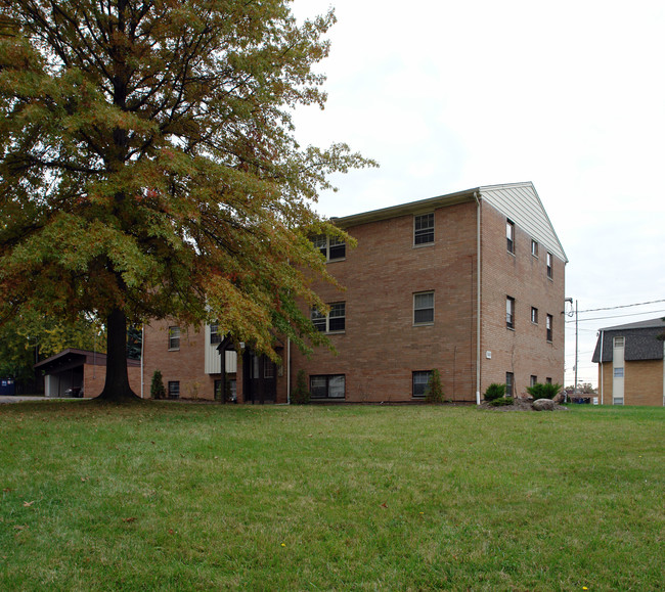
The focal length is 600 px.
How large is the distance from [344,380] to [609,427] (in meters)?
13.0

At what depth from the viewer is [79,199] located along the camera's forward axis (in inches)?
573

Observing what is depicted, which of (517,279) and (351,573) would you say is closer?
(351,573)

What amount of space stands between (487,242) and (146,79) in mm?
12284

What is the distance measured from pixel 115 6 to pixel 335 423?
460 inches

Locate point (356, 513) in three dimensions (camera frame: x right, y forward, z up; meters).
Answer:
(0.22, 5.55, -2.03)

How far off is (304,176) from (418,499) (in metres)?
12.9

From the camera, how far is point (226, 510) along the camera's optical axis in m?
5.58

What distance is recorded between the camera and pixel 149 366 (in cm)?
3198

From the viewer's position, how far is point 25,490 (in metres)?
6.09

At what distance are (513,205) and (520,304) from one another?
3.89 metres

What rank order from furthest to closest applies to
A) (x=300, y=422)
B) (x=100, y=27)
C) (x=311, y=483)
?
(x=100, y=27) > (x=300, y=422) > (x=311, y=483)

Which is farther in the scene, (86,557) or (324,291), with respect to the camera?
(324,291)

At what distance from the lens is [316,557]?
4.60 m

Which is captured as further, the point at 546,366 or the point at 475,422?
the point at 546,366

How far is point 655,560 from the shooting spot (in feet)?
14.4

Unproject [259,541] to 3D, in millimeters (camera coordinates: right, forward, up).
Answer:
(-599, 4887, -2011)

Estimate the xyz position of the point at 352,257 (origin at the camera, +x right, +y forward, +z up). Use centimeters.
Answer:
(79, 2355, 153)

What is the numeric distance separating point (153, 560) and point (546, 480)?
172 inches

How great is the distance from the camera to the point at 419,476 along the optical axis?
6812mm

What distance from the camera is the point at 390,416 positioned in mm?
14078

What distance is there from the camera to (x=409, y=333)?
2164 centimetres

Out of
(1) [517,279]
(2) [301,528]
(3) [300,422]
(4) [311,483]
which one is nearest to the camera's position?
(2) [301,528]
